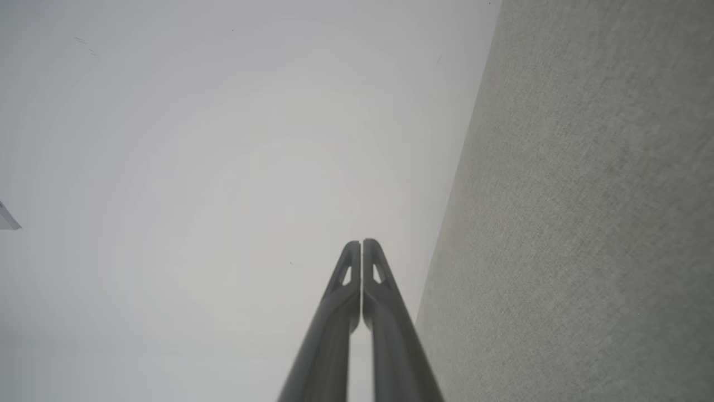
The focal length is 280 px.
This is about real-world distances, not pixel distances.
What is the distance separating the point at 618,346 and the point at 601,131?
116mm

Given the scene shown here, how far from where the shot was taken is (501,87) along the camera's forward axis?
27.6 cm

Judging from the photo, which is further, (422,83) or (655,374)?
(422,83)

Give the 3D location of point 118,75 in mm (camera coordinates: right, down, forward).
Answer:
(-402, -215, 444)

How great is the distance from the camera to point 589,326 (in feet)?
0.51

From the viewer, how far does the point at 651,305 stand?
121 millimetres

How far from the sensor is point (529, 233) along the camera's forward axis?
215 mm

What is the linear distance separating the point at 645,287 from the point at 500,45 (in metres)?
0.27

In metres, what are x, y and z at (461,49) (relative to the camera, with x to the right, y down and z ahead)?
(0.185, -0.270, 0.481)

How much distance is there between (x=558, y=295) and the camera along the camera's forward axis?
180 mm

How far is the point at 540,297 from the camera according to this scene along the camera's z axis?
0.20m

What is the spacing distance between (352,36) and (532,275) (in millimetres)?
440

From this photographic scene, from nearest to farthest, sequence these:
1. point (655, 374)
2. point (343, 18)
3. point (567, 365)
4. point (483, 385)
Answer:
point (655, 374), point (567, 365), point (483, 385), point (343, 18)

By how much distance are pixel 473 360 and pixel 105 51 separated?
0.70 m

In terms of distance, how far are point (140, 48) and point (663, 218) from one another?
63.5 centimetres

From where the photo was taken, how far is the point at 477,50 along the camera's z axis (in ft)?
1.58

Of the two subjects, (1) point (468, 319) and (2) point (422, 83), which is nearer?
(1) point (468, 319)

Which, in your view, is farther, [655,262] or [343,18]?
[343,18]

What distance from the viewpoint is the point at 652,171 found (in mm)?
121

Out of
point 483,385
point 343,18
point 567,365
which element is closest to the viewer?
point 567,365

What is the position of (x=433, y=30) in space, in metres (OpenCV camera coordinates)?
(0.132, -0.296, 0.466)

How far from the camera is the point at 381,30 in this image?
45.9 cm

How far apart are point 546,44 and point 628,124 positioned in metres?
0.11
